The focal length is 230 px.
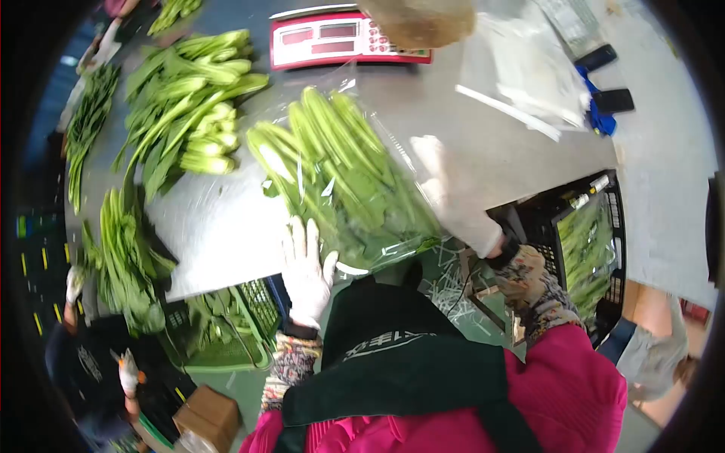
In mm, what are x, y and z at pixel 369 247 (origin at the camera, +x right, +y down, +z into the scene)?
(0, 28, 374)

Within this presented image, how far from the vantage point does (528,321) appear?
0.266 meters

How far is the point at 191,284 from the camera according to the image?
0.383 meters

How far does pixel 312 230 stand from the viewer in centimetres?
36.8

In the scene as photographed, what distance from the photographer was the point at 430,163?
0.863 ft

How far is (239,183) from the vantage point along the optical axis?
378 mm

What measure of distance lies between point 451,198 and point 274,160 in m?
0.274

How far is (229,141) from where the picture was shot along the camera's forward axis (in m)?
0.349

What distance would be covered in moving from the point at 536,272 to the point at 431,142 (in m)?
0.233

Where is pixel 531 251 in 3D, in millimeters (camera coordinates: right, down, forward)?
(233, 32, 274)

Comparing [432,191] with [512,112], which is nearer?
[432,191]

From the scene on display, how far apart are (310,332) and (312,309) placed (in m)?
0.040

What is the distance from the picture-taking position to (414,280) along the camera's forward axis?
1.207 m

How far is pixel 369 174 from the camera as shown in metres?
0.343

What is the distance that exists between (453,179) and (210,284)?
18.84 inches

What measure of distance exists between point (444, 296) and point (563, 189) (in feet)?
2.962

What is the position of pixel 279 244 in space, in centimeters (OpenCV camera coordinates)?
(-15.5, 2.6, 37.8)

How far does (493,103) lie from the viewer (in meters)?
0.367

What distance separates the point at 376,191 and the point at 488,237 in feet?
0.574

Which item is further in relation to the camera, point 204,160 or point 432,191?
point 204,160
